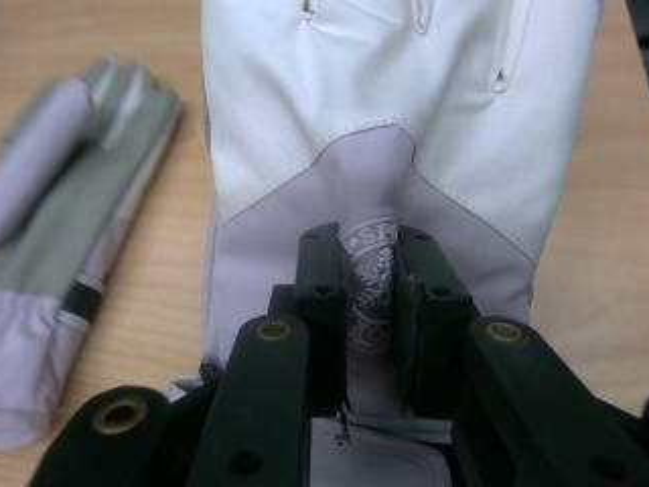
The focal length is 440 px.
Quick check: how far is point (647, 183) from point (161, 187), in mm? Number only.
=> 271
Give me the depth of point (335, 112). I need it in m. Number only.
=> 0.10
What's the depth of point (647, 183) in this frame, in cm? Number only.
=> 23
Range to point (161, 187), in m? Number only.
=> 0.27
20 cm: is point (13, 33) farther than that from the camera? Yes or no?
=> yes
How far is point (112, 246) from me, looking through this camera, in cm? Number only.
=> 24
